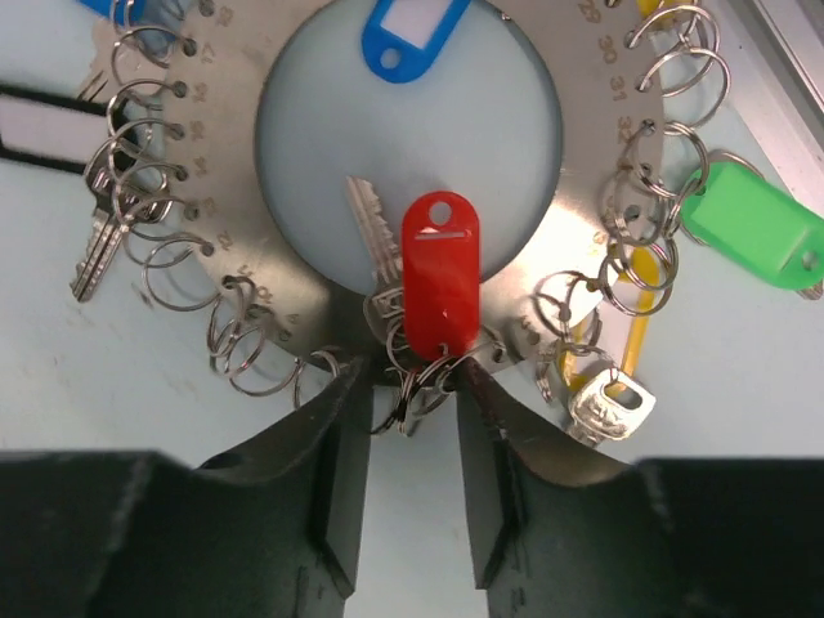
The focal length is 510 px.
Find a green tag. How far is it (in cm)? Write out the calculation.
Position in the image: (744, 218)
Edges: (738, 263), (785, 193)
Span in the image = √((785 - 738)² + (263 - 193)²) = 84 px
Physical span ≈ 2.3 cm
Depth = focal length · physical span / span in the image = 510 · 2.3 / 84 = 14.0 cm
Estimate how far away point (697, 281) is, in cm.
15.3
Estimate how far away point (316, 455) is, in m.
0.080
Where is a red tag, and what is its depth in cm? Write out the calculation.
Position in the image: (442, 228)
Edges: (440, 192), (440, 357)
Span in the image = 357 - 192 = 165 px
Physical span ≈ 4.6 cm
Depth = focal length · physical span / span in the image = 510 · 4.6 / 165 = 14.2 cm
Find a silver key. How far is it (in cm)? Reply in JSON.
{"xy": [601, 419], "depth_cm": 16.1}
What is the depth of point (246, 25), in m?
0.145
